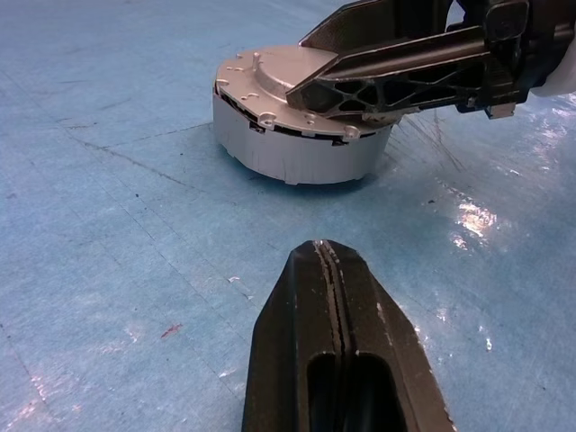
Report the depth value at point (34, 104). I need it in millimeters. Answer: ~208 mm.
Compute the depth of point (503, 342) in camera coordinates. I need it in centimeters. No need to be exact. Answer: ~13 cm.
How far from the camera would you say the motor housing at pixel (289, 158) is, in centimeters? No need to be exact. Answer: ~16 cm.
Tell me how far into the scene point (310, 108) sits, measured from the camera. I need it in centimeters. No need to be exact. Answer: ~15 cm.
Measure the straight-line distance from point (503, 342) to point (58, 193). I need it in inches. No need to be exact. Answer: ~8 in.
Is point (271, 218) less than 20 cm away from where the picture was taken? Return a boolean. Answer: True
